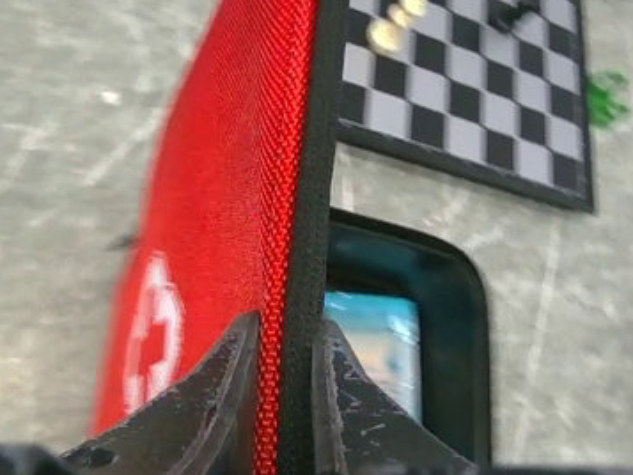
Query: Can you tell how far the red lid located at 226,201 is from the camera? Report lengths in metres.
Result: 0.171 metres, roughly.
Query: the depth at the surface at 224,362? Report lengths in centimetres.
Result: Around 11.3 centimetres.
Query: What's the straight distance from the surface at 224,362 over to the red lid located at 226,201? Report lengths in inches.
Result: Straight line: 2.6 inches.
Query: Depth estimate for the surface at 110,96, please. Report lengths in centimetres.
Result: The depth is 48.6 centimetres.
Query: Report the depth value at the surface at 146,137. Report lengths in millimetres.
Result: I'd say 487 millimetres.
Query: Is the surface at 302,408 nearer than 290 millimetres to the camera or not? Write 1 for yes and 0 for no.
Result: 1
